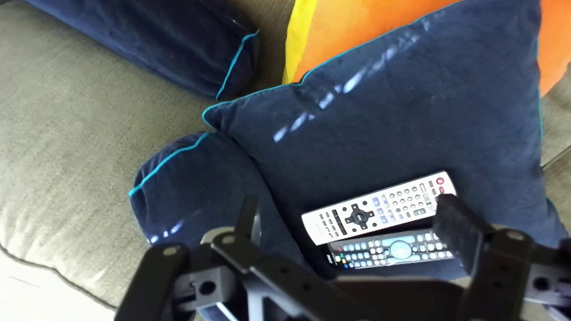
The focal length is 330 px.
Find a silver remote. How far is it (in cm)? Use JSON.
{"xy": [399, 204], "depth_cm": 39.3}
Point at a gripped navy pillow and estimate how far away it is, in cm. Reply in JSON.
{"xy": [189, 39], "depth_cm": 54.5}
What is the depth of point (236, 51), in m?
0.563
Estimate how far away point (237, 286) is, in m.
0.116
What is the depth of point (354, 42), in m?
0.448
